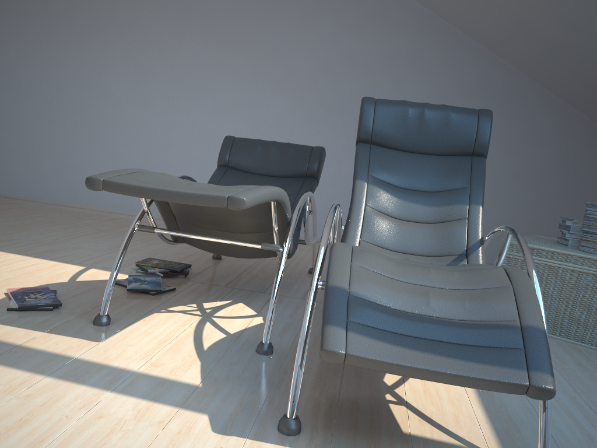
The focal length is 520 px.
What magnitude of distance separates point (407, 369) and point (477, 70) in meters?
4.38

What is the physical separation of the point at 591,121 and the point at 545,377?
14.5 feet

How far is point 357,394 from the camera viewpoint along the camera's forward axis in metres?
1.95

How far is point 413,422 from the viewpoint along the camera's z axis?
1779 millimetres

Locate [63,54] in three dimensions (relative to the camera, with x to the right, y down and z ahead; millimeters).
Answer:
(-2576, -1859, 5675)

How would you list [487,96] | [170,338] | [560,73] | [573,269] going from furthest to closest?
[487,96] → [560,73] → [573,269] → [170,338]

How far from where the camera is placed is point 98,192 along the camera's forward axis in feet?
19.0

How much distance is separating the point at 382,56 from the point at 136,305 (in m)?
3.67

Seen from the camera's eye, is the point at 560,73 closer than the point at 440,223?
No

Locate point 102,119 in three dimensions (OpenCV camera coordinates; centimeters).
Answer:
(-216, -114, 569)

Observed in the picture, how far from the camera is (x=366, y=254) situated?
1854mm

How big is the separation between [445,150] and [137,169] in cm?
164

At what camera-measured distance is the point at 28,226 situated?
4437 mm

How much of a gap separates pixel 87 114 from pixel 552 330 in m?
5.01

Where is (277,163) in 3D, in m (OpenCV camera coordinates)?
(-0.15, -0.42, 3.60)

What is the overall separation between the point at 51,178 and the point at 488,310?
5.50 meters

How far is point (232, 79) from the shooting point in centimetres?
543

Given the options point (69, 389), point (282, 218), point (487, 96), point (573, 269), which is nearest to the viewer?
point (69, 389)

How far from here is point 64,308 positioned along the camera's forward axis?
8.16ft

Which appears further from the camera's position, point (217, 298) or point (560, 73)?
point (560, 73)

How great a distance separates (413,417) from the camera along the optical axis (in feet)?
5.95

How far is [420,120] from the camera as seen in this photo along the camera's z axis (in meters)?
2.88

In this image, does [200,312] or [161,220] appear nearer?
[200,312]
